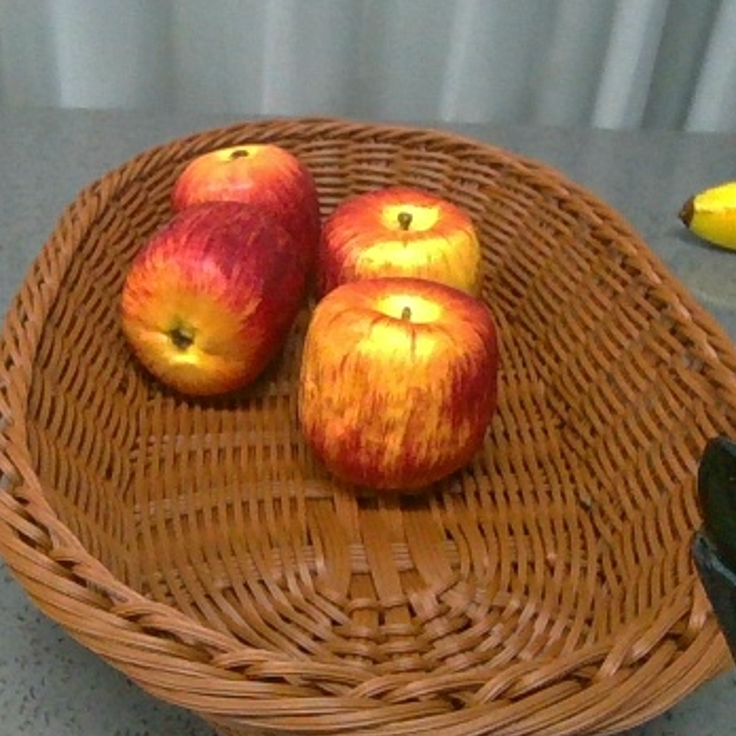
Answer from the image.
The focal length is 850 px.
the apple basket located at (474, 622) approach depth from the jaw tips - 3 in
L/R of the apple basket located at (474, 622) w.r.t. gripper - right
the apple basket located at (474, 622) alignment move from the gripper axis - right by 2 in / down by 5 in
